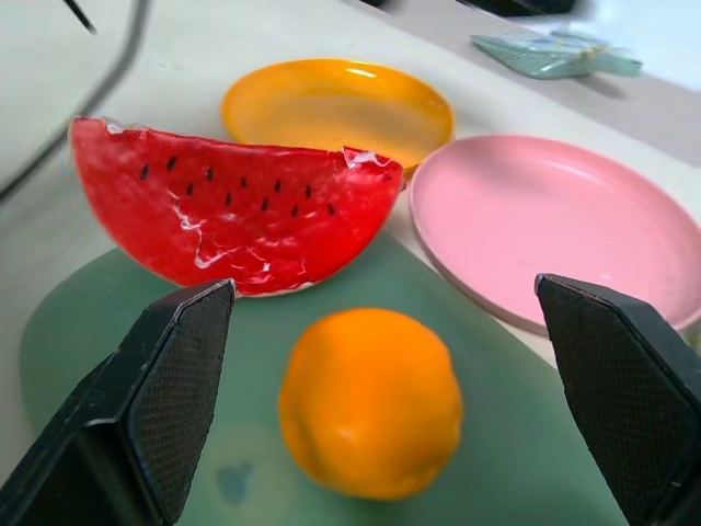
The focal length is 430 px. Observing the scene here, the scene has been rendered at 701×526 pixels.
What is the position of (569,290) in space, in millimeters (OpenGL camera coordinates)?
(45, -6, -87)

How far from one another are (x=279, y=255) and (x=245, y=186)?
39 millimetres

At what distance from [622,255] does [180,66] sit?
43.8 centimetres

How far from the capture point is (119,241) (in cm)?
20.3

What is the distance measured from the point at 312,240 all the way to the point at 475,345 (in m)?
0.103

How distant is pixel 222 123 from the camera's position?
1.223 ft

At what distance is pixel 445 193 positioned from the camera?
31.5cm

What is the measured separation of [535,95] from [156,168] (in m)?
0.426

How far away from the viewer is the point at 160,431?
0.063m

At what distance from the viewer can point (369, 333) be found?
0.549 ft

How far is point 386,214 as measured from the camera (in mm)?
234

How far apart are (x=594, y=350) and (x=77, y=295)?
246 mm

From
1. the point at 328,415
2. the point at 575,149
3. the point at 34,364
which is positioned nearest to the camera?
the point at 328,415

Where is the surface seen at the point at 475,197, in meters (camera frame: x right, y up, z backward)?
(0.096, 0.047, -0.316)

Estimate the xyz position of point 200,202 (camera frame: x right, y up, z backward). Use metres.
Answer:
(-0.069, 0.029, -0.208)

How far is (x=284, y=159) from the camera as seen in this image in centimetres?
21.2

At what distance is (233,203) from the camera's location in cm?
21.3

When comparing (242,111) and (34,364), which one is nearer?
(34,364)

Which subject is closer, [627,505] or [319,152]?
[627,505]

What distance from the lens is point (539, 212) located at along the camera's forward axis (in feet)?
1.023

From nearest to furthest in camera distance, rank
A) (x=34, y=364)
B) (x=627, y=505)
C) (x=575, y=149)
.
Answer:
(x=627, y=505) < (x=34, y=364) < (x=575, y=149)

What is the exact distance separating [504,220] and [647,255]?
0.095 metres

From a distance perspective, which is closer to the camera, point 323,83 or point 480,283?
point 480,283
